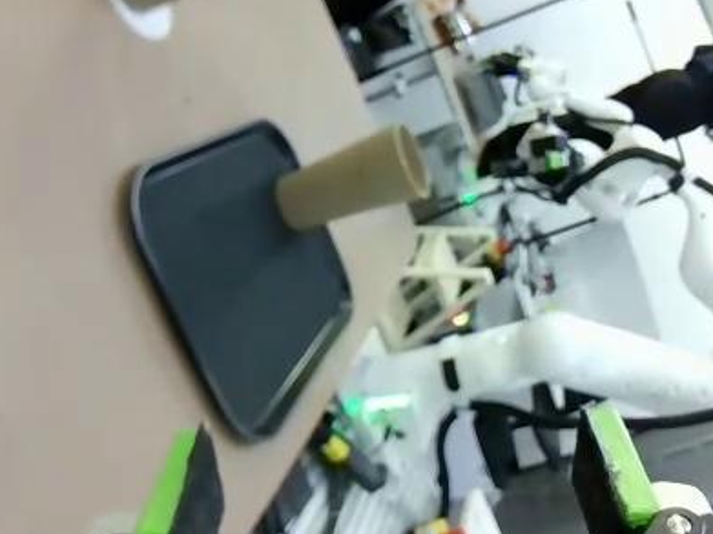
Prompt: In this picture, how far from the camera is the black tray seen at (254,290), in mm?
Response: 647 millimetres.

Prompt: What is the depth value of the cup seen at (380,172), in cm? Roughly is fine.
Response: 70 centimetres.

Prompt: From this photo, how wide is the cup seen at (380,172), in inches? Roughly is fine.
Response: 3 inches.

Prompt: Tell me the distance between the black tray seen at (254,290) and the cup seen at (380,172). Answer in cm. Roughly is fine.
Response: 18 centimetres.

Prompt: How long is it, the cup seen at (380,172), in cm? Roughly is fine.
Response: 17 centimetres.

